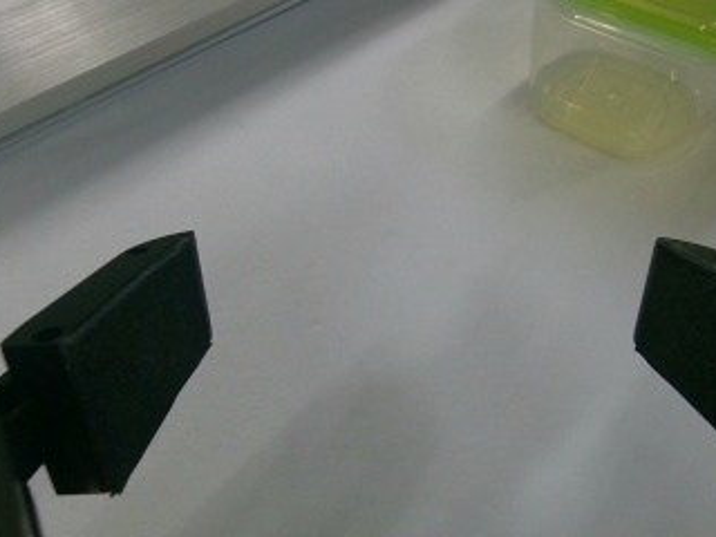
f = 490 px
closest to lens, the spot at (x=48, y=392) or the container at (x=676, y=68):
The spot at (x=48, y=392)
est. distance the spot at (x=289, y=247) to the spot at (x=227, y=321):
3.3 centimeters
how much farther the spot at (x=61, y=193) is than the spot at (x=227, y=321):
3.0 centimeters
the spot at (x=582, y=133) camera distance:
20.1 centimeters
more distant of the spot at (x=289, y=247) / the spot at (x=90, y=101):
The spot at (x=90, y=101)
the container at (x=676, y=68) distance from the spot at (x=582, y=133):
7.4 centimeters
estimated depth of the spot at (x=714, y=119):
20.5 centimeters
